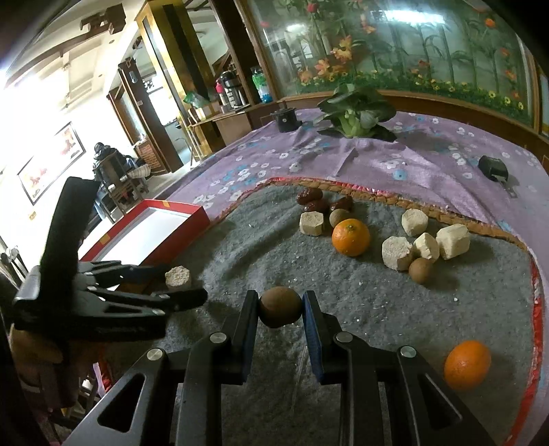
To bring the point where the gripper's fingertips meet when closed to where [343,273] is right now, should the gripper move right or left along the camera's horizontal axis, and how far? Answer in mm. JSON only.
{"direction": "right", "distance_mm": 57}

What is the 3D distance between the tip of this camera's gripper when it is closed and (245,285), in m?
0.07

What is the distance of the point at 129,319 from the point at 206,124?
2.31 meters

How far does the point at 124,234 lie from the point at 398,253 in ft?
1.59

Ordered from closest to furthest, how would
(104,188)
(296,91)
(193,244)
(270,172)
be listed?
1. (193,244)
2. (270,172)
3. (296,91)
4. (104,188)

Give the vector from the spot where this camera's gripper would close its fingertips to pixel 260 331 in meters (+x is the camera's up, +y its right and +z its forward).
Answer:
(-0.032, -0.014, 0.027)

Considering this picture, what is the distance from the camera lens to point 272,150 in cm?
44.5

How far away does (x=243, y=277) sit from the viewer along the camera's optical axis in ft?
0.66

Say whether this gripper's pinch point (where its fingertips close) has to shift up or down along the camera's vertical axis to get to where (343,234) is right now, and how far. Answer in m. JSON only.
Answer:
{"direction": "up", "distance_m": 0.044}

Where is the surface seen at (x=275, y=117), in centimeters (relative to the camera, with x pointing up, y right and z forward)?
(35.0, -0.4, 51.3)

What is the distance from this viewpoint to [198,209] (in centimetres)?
27.0

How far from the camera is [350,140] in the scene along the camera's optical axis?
35.2cm

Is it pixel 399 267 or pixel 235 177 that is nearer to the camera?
pixel 399 267

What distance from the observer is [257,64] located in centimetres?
124.1

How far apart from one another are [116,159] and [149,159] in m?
1.37

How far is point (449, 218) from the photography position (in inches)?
6.57

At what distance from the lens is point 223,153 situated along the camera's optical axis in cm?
52.1

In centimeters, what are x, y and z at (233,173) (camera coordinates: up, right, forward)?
(14.4, -8.8, 41.0)

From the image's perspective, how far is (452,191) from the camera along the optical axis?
0.615ft

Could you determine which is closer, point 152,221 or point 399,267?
point 399,267

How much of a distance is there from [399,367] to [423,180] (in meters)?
0.26

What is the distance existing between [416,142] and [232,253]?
1.292ft

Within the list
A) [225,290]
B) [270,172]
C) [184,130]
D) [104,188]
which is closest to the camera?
[225,290]

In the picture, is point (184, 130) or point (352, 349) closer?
point (352, 349)

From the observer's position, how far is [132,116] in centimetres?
311.7

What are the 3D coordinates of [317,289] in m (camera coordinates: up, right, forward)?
(-0.038, 0.034, 0.171)

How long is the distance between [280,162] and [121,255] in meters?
0.34
